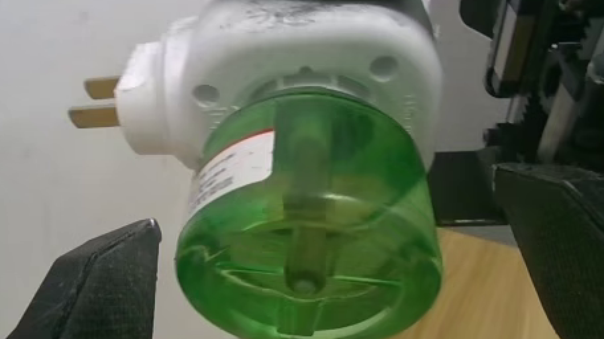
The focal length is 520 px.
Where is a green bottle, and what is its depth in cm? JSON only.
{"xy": [307, 248], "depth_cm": 8.7}
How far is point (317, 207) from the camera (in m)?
0.08
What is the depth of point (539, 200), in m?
0.09
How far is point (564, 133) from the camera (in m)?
0.11
